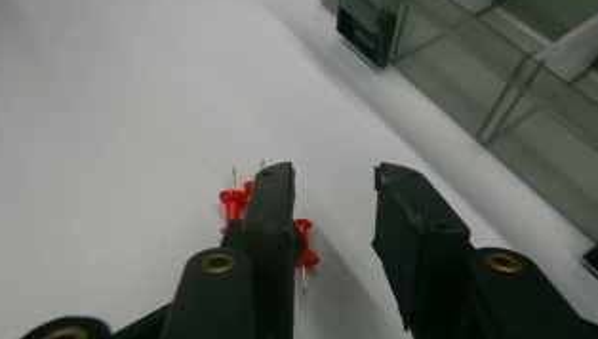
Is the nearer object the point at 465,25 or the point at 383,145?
the point at 465,25

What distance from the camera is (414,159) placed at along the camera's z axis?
0.143 metres

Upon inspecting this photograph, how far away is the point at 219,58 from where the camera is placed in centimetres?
16.8

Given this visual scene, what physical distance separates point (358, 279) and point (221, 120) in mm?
74

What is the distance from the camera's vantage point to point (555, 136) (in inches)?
4.53

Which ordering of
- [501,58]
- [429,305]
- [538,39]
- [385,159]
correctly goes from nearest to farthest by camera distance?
1. [429,305]
2. [501,58]
3. [385,159]
4. [538,39]

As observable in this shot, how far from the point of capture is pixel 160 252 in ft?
0.412

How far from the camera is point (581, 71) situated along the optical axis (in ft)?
0.511

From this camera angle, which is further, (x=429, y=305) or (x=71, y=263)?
(x=71, y=263)

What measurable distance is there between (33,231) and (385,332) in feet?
0.366

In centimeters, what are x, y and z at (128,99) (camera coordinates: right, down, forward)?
(-6.5, -2.6, 15.7)

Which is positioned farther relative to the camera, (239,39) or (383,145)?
(239,39)

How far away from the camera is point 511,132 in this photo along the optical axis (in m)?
0.129

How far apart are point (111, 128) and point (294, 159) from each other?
6.8 cm

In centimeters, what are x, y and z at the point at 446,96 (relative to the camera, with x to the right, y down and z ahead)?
(5.2, -2.6, 14.6)

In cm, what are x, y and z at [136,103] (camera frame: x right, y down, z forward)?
(-6.1, -2.5, 15.6)

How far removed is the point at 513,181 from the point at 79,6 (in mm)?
193

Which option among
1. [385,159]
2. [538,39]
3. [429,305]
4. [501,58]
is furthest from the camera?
[538,39]

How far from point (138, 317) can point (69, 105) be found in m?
0.088

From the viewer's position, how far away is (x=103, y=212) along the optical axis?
13.3cm

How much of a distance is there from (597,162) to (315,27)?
11.6 cm

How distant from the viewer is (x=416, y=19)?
0.445 ft

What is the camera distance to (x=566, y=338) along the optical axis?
0.052 metres
